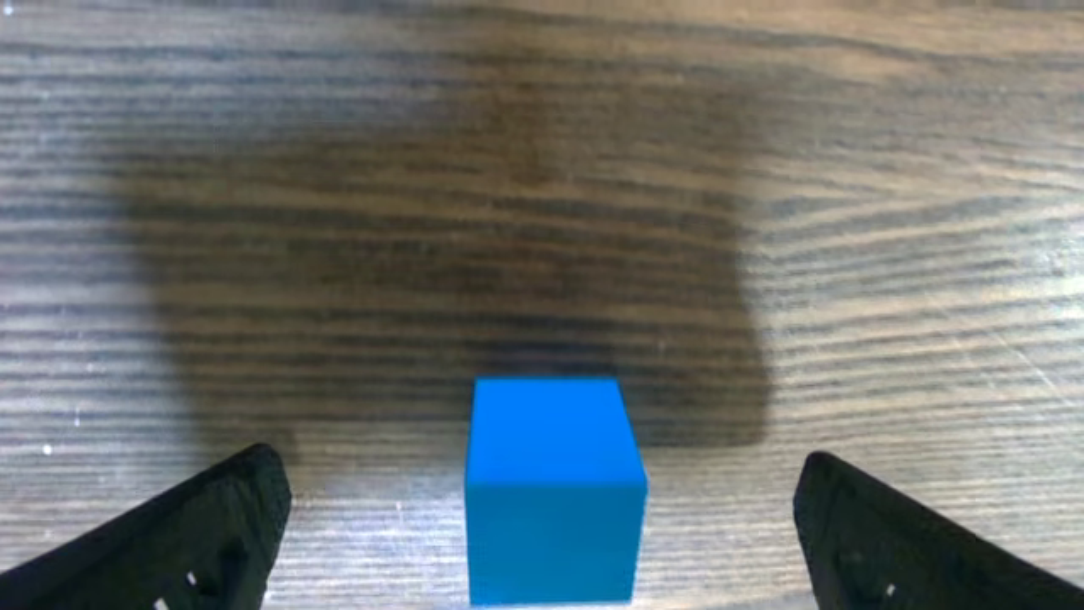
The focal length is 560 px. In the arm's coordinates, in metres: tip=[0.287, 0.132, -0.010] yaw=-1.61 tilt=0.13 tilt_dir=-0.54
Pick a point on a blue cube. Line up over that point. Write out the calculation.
Blue cube: at (554, 483)
Going straight down, the gripper lands at: (541, 480)
Offset right in the picture ≈ 0.000 m
Offset up in the picture ≈ 0.016 m
Picture right, in the arm's axes = (cos(yaw), sin(yaw)) = (cos(-1.61), sin(-1.61)) = (-0.039, -0.999)
Picture up, in the arm's axes = (-sin(yaw), cos(yaw)) = (0.999, -0.039)
Move = offset right × picture right + offset up × picture up = 0.000 × (-0.039, -0.999) + 0.016 × (0.999, -0.039) = (0.016, -0.001) m
Goal = tip + move = (0.287, 0.132) + (0.016, -0.001) = (0.303, 0.131) m
Distance to move = √(0.016² + (-0.001)²) = 0.016 m
Lined up to begin with (within 0.02 m)? 0.016 < 0.02, so yes
